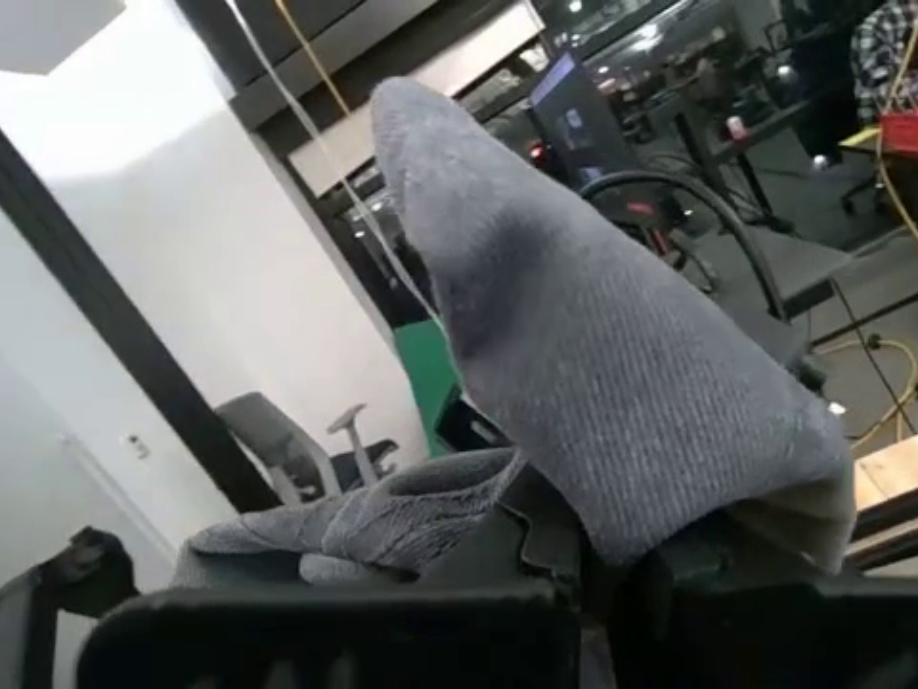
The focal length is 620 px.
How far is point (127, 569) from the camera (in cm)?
75.3
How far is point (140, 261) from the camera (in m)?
3.020
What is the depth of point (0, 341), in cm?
251.1
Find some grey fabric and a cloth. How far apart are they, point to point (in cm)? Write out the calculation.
Grey fabric: at (645, 404), depth ≈ 7.8 cm
Cloth: at (884, 31), depth ≈ 301.2 cm
Gap in the image plane ≈ 231.7 cm
Depth gap = 301.2 - 7.8 = 293.4 cm
Distance = √(gap in the image plane² + depth gap²) = √(231.7² + 293.4²) = 373.9 cm
